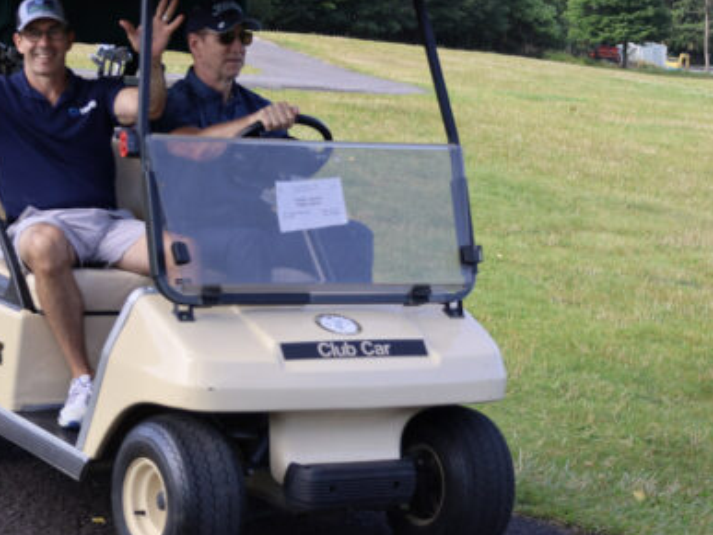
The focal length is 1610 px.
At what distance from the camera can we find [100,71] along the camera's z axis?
6586 mm

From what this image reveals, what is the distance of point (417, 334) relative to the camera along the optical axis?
5438 millimetres

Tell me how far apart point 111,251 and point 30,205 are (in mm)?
459

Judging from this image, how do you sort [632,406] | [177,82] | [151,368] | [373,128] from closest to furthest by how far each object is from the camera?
[151,368], [177,82], [632,406], [373,128]

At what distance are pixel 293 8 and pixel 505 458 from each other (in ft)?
153

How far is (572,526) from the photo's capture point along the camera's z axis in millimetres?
6566

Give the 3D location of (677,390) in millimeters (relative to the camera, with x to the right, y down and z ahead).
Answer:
(1958, 748, 9832)

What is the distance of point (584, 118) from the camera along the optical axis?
28.8m

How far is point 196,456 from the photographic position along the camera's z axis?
5.10m

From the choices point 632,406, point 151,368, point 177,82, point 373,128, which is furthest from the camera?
point 373,128

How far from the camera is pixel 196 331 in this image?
204 inches

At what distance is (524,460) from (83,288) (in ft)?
8.49

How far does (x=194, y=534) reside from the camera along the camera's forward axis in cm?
504

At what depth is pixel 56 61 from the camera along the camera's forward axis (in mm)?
6281

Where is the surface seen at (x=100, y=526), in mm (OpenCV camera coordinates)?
(-933, 942, 5875)

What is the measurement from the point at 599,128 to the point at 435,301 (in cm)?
2186

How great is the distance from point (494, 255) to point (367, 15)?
4534 centimetres

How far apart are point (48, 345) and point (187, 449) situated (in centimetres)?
99

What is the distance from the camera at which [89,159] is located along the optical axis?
20.8 feet

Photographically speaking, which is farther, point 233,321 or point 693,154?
point 693,154

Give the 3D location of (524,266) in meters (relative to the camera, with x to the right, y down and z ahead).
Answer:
(1.44, -0.01, 13.83)

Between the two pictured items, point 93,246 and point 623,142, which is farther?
point 623,142
